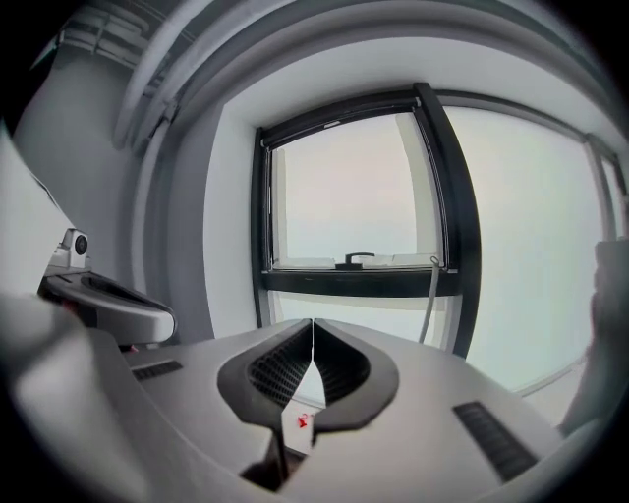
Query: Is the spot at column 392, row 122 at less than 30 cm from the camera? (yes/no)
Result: no
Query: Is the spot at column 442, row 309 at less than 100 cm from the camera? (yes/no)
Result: yes
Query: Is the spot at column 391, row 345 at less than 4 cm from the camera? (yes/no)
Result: no
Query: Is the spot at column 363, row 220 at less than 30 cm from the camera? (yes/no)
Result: no
